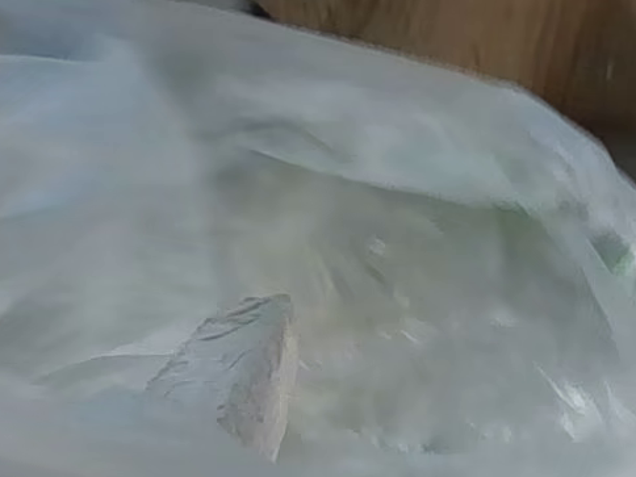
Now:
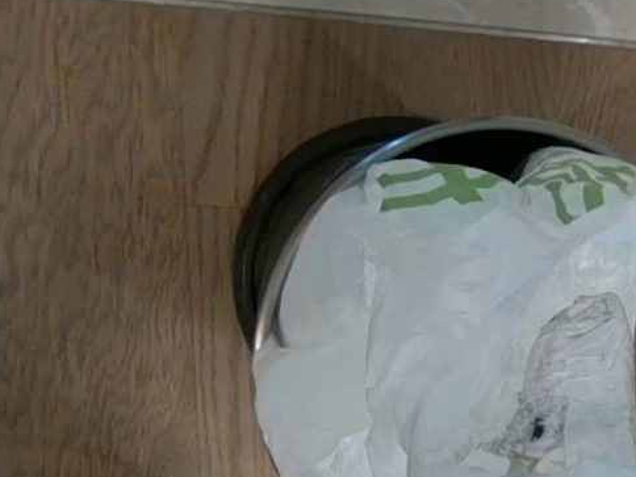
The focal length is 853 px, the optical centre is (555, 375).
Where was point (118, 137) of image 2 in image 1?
out of view
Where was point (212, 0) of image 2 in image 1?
out of view
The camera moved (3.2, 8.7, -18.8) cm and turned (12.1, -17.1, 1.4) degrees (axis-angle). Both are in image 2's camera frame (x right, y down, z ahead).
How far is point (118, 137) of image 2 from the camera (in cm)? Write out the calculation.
In image 1: out of view, so can't triangulate
Estimated depth ≈ 57.0 cm
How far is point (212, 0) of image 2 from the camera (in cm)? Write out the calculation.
In image 1: out of view, so can't triangulate
Estimated depth ≈ 57.4 cm
